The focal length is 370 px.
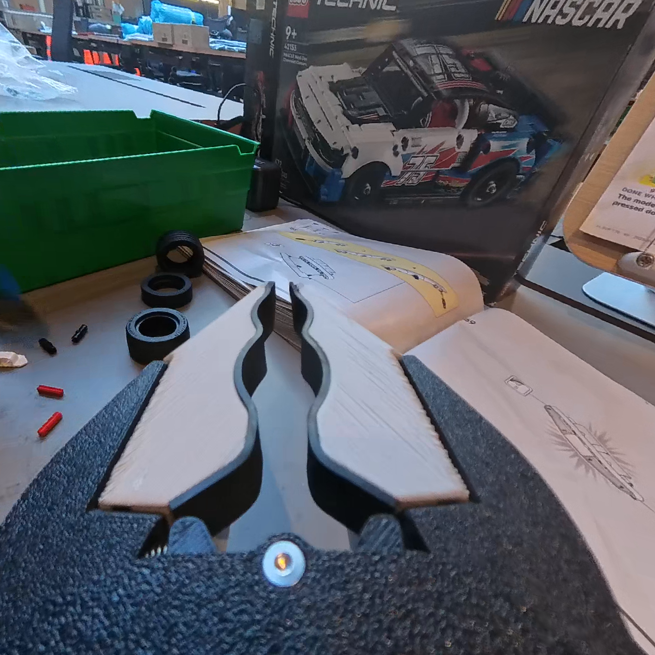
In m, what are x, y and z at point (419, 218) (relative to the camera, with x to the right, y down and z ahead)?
(0.099, -0.123, 0.433)

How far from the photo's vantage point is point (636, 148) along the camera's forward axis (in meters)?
0.381

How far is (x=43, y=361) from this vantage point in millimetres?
236

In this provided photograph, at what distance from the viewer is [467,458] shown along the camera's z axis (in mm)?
75

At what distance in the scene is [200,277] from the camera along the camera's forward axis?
35.5 cm

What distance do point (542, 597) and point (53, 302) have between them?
1.152 feet

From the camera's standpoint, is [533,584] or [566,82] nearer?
[533,584]

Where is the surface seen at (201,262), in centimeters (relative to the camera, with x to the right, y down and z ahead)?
(-12.3, -6.3, 34.7)

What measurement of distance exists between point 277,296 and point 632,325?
37.6cm

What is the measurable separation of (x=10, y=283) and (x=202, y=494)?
1.050 ft

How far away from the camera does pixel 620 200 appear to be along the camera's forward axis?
383mm

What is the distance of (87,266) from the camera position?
0.321 metres

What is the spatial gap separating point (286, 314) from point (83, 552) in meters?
0.240

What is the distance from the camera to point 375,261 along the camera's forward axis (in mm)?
365

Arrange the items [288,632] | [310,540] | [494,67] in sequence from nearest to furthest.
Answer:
[288,632], [310,540], [494,67]

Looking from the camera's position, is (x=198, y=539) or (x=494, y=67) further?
(x=494, y=67)

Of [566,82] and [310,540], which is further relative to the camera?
[566,82]

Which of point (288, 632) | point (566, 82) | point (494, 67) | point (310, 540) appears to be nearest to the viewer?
point (288, 632)

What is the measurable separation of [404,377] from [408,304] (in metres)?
0.226

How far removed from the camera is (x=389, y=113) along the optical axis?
16.35 inches

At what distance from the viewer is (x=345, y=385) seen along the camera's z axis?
89 mm

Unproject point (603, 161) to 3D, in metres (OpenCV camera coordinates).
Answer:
(0.263, -0.161, 0.392)

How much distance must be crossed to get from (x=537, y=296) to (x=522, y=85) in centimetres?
21.6
